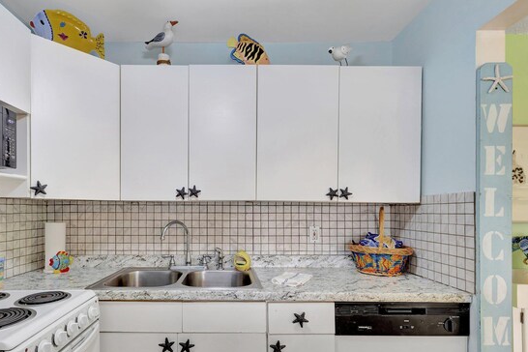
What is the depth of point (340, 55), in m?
1.929
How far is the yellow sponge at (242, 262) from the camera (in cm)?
201.4
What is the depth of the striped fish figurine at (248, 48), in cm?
193.2
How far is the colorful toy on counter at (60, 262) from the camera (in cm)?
195.6
